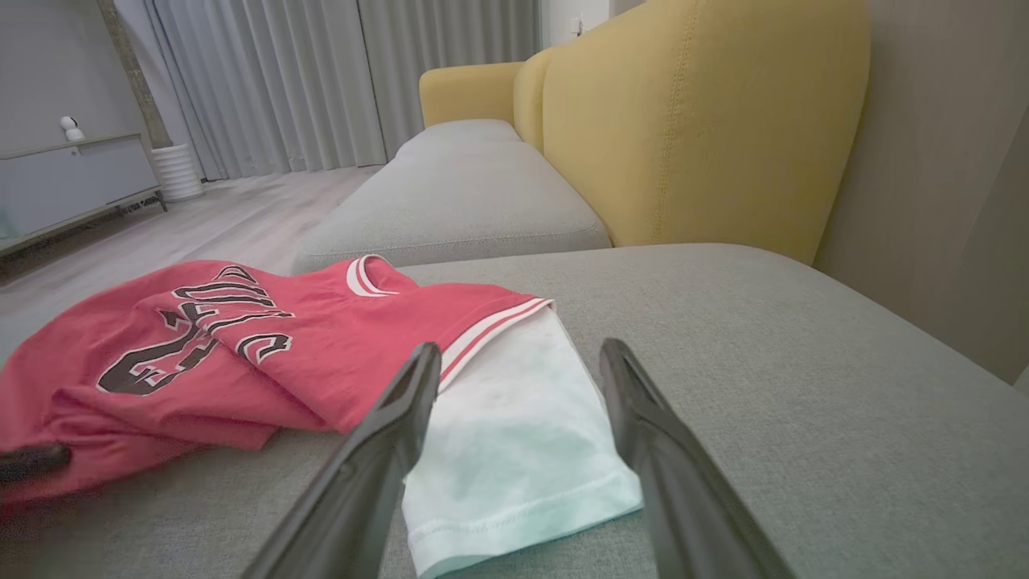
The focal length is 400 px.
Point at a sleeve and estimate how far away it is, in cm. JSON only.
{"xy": [514, 450], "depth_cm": 19.2}
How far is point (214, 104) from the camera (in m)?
3.222
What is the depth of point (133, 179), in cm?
235.1
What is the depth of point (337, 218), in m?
0.743
